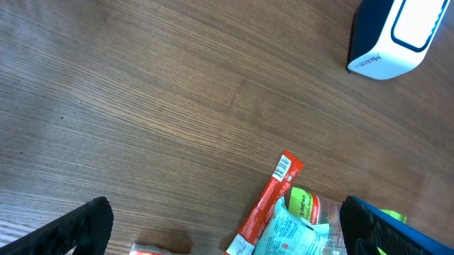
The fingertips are 6.9 inches off the work surface.
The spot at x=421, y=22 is 3.0 inches above the work surface.
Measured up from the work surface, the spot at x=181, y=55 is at 0.0 inches.
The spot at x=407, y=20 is 2.9 inches above the work surface.
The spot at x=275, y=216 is 0.8 inches above the work surface.
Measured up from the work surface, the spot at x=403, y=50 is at 2.5 inches.
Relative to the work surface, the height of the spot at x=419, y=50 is 2.6 inches.
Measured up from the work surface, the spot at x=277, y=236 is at 1.1 inches.
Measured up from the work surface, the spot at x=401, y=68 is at 1.9 inches.
